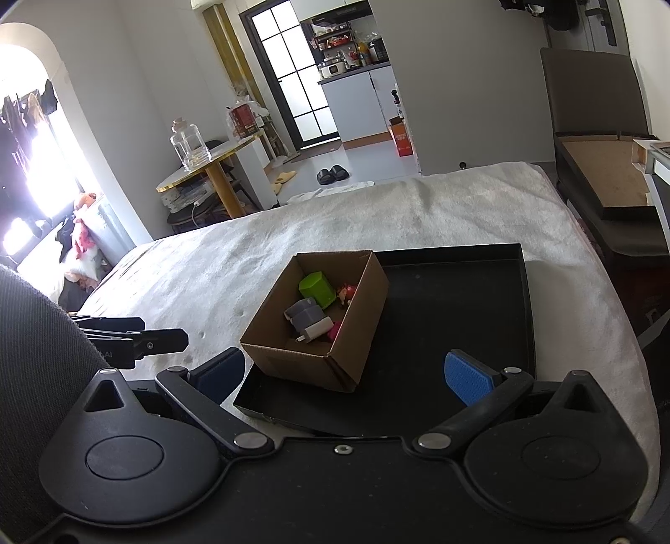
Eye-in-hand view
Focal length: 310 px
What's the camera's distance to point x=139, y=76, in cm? 135.3
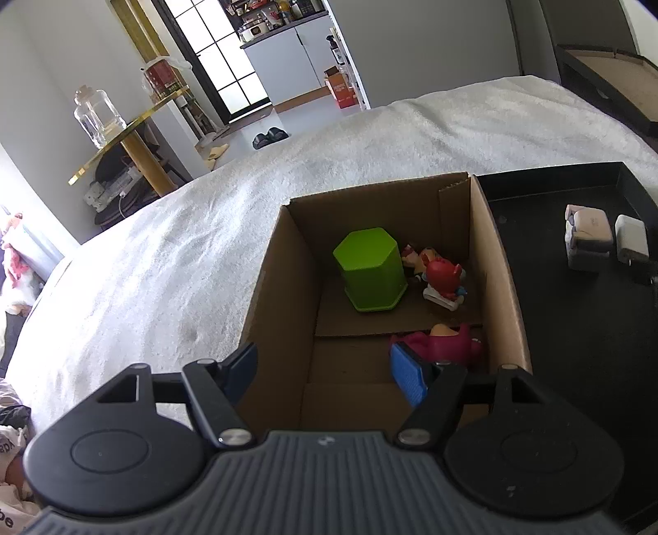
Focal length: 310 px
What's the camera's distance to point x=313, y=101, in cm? 219.5
